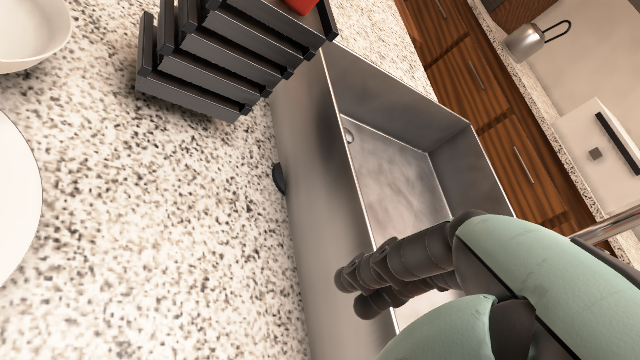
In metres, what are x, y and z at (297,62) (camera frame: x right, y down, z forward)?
(-0.028, -0.147, 0.537)

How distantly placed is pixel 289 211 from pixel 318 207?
0.196 ft

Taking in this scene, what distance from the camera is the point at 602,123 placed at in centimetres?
228.5

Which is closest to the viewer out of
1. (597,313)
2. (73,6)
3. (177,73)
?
(597,313)

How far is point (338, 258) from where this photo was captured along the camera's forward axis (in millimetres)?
497

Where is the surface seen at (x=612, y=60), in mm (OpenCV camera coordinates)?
(1880, -768, 2770)

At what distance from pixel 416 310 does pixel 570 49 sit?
302.7cm

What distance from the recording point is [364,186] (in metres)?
0.748

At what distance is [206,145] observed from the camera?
56.1 centimetres

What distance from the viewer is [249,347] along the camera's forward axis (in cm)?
45.1

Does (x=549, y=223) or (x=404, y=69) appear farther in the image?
(x=549, y=223)

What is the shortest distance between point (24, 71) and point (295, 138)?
32.5 cm

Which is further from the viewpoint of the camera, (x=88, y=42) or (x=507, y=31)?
(x=507, y=31)

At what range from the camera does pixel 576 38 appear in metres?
2.975

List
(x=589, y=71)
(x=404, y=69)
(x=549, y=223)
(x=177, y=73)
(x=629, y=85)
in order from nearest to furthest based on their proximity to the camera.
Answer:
(x=177, y=73)
(x=404, y=69)
(x=549, y=223)
(x=629, y=85)
(x=589, y=71)

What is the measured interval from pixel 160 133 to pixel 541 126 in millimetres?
2478

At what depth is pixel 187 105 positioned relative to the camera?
0.531 meters

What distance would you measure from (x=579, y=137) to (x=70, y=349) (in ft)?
8.622

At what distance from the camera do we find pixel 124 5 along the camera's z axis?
59.5 centimetres

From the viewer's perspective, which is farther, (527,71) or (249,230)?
(527,71)

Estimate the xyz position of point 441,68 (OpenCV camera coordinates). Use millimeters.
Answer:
(892, -819, 3164)

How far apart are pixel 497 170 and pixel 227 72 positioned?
2.438m

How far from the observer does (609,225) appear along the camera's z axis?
2.403ft
